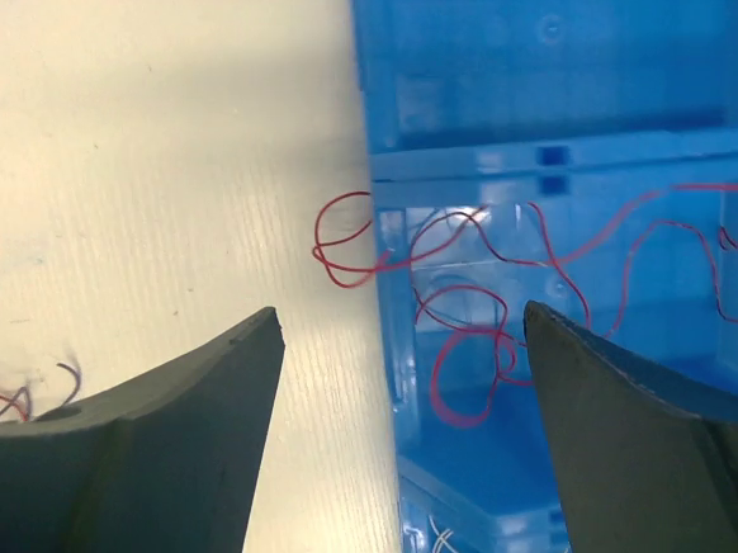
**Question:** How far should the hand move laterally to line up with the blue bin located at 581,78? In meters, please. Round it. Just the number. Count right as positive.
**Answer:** 0.10

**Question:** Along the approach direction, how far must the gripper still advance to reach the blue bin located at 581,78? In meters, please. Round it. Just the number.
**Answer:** 0.18

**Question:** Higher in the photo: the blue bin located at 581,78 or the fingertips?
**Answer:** the blue bin located at 581,78

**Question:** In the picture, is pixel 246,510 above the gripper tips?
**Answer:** no

